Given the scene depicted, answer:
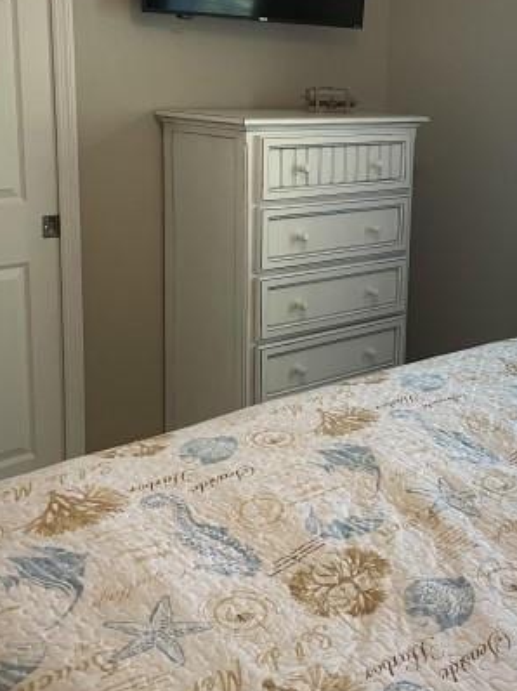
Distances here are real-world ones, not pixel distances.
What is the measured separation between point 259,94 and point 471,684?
2771 mm

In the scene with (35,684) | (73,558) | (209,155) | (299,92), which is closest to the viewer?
(35,684)

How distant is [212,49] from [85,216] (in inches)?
29.4

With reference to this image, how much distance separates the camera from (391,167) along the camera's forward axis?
341 cm

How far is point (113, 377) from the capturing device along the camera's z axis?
135 inches

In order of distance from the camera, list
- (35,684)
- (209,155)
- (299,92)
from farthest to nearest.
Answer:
(299,92), (209,155), (35,684)

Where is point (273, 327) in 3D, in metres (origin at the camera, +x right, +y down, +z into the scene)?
(0.05, -0.06, 3.20)

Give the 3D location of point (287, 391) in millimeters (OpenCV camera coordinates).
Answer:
(97, 150, 3305)

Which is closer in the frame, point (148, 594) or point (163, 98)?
point (148, 594)

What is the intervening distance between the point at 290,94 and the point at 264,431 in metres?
2.11

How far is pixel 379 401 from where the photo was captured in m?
2.05

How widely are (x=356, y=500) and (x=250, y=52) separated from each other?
2.32 metres

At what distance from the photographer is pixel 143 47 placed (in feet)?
10.7

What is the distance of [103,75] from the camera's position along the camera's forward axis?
318cm

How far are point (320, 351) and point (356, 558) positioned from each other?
194cm

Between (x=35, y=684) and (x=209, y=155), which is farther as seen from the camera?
(x=209, y=155)

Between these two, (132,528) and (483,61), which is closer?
(132,528)

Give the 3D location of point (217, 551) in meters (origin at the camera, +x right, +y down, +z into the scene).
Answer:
(-0.06, 0.29, 1.46)

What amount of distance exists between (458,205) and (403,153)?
493 millimetres

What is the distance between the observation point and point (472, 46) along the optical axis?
12.1 ft

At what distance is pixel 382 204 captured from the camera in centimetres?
342

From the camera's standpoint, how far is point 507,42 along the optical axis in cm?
356

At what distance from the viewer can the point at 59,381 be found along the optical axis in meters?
3.29
